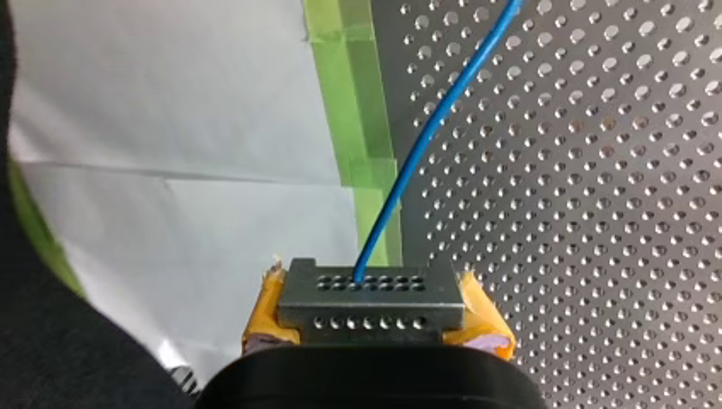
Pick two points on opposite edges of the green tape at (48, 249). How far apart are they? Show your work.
Real size: about 14.9 cm
Edges: (9, 175), (68, 287)
Size in pixels = sqrt((68 - 9)^2 + (287 - 175)^2) = 127 px
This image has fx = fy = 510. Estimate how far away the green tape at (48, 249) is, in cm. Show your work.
Depth = focal length * real size / size in pixels = 510 * 14.9 / 127 = 59.8 cm
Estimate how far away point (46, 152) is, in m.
0.534
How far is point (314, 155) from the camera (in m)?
0.432
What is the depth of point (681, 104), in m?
0.331
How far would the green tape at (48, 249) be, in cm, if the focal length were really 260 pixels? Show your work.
Depth = focal length * real size / size in pixels = 260 * 14.9 / 127 = 30.5 cm
